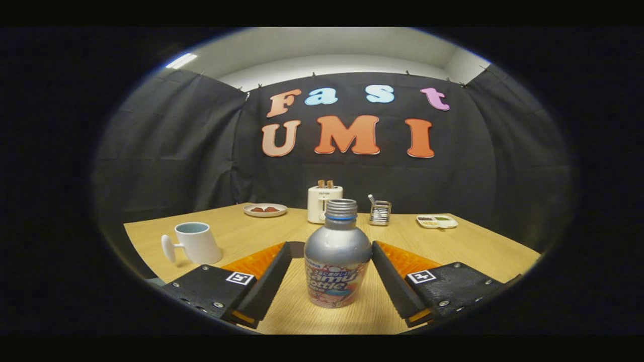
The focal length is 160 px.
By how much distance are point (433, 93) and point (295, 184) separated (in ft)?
3.35

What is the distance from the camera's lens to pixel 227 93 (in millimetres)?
774

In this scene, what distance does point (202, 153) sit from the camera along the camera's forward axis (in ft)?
2.43

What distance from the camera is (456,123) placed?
63.3 cm

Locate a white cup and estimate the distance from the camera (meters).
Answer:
[198, 243], 0.191 meters

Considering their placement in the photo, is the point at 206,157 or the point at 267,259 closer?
the point at 267,259

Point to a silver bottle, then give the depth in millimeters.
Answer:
[337, 254], 128 millimeters

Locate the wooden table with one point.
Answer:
(483, 251)

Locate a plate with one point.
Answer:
[264, 209]

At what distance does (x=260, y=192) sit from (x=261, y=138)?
387 millimetres

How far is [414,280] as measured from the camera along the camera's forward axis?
0.07 meters

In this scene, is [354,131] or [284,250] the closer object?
[284,250]

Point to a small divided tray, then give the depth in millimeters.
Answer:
(436, 221), 520 millimeters

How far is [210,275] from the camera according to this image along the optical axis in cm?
6.5

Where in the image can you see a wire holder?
(380,212)

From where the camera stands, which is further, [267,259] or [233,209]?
[233,209]

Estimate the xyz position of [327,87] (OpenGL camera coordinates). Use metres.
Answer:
(0.002, 0.664, -0.782)

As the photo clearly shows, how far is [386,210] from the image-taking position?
55.3 centimetres

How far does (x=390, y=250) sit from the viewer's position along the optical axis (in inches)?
4.96

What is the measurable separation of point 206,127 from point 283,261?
1015 millimetres

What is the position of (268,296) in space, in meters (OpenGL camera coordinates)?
(-0.038, -0.081, -0.078)

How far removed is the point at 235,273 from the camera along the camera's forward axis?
75 millimetres

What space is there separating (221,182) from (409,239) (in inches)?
40.81
